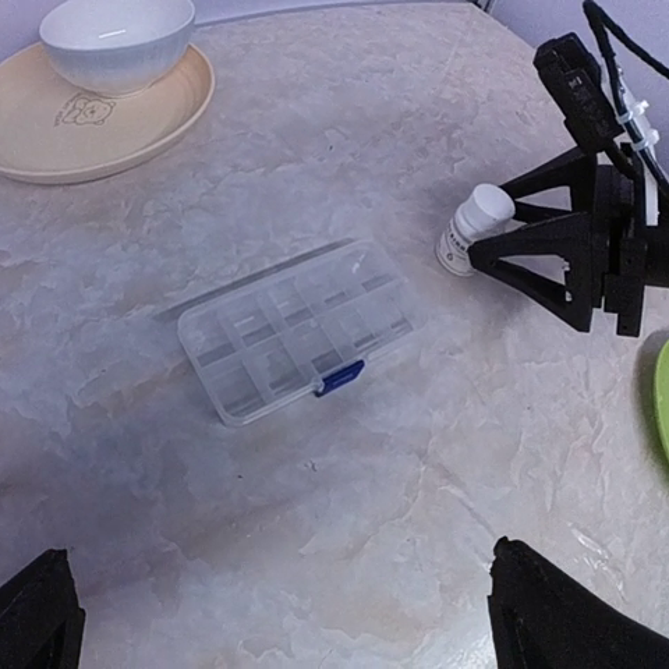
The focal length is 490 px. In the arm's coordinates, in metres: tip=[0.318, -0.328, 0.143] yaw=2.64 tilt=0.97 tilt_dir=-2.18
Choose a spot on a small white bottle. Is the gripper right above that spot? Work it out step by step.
Small white bottle: at (488, 209)
Going straight down, the gripper lands at: (243, 581)
Error right in the image: about 0.135 m
Error up in the image: about 0.186 m
Image right, in the arm's axes = (cos(yaw), sin(yaw)) = (cos(2.64), sin(2.64)) = (-0.877, 0.481)
Image up, in the arm's axes = (-sin(yaw), cos(yaw)) = (-0.481, -0.877)
Move = error right * image right + error up * image up = 0.135 * (-0.877, 0.481) + 0.186 * (-0.481, -0.877) = (-0.208, -0.098) m
Goal = tip + move = (0.318, -0.328) + (-0.208, -0.098) = (0.110, -0.426) m
Length of the move = sqrt((-0.208)^2 + (-0.098)^2) = 0.230 m
Lined up (within 0.02 m)? 0.230 >= 0.02, so no
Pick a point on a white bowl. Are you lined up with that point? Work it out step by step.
White bowl: at (119, 49)
Going straight down, the gripper lands at: (243, 581)
Error right in the image: about -0.093 m
Error up in the image: about 0.303 m
Image right, in the arm's axes = (cos(yaw), sin(yaw)) = (cos(2.64), sin(2.64)) = (-0.877, 0.481)
Image up, in the arm's axes = (-sin(yaw), cos(yaw)) = (-0.481, -0.877)
Move = error right * image right + error up * image up = -0.093 * (-0.877, 0.481) + 0.303 * (-0.481, -0.877) = (-0.064, -0.310) m
Goal = tip + move = (0.318, -0.328) + (-0.064, -0.310) = (0.254, -0.638) m
Length of the move = sqrt((-0.064)^2 + (-0.310)^2) = 0.317 m
Lined up (within 0.02 m)? 0.317 >= 0.02, so no
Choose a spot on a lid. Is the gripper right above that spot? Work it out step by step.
Lid: at (293, 335)
Going straight down, the gripper lands at: (243, 581)
Error right in the image: about 0.027 m
Error up in the image: about 0.131 m
Image right, in the arm's axes = (cos(yaw), sin(yaw)) = (cos(2.64), sin(2.64)) = (-0.877, 0.481)
Image up, in the arm's axes = (-sin(yaw), cos(yaw)) = (-0.481, -0.877)
Move = error right * image right + error up * image up = 0.027 * (-0.877, 0.481) + 0.131 * (-0.481, -0.877) = (-0.087, -0.102) m
Goal = tip + move = (0.318, -0.328) + (-0.087, -0.102) = (0.231, -0.430) m
Length of the move = sqrt((-0.087)^2 + (-0.102)^2) = 0.134 m
Lined up (within 0.02 m)? 0.134 >= 0.02, so no
